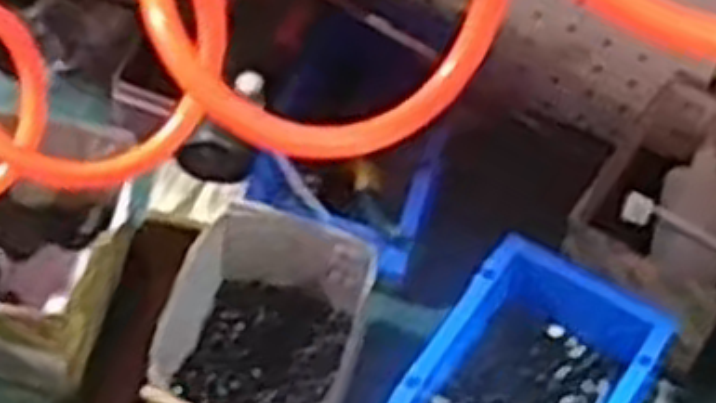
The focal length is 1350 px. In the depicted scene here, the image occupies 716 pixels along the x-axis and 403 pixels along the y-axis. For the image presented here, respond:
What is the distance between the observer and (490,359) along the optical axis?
2.777ft

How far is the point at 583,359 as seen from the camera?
2.793 feet

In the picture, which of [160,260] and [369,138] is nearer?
[369,138]

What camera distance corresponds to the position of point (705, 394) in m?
0.871

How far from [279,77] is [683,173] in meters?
0.269

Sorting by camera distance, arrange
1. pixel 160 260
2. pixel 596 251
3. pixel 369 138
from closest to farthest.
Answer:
pixel 369 138
pixel 596 251
pixel 160 260

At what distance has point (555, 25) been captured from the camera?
36.13 inches

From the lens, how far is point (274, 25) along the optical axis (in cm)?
88.3

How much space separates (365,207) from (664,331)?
0.667 feet

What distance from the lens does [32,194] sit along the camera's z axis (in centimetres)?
90.3

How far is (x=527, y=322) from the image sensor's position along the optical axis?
2.815 feet

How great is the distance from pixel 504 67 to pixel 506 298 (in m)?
0.170

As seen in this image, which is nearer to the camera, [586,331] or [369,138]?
[369,138]

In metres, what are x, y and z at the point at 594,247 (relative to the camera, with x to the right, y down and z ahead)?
(0.141, 0.028, 0.821)

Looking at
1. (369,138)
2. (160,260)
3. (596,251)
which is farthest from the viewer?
(160,260)

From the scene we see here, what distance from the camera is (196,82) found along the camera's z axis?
519 millimetres

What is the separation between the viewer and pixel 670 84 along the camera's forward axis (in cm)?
89.6

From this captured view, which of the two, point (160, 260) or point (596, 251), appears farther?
point (160, 260)

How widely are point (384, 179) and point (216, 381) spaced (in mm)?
169

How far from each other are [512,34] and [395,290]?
193 mm

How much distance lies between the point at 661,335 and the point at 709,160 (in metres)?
0.147

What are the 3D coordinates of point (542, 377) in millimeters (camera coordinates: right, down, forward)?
(114, 110, 846)

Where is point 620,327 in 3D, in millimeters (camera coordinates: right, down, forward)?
(162, 79, 850)
